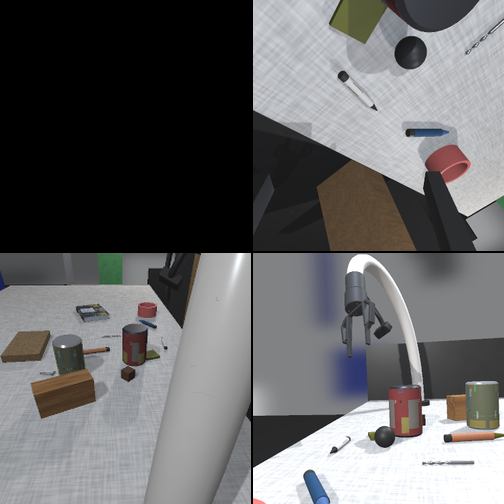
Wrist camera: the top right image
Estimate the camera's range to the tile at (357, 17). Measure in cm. Its depth is about 24.0cm.
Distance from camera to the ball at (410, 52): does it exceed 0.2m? Yes.
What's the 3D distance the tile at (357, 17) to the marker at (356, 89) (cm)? About 9.1cm.
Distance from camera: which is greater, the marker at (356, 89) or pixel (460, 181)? Pixel (460, 181) is further.
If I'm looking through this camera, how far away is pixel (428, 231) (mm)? I'd estimate 1659mm.
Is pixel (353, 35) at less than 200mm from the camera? No.
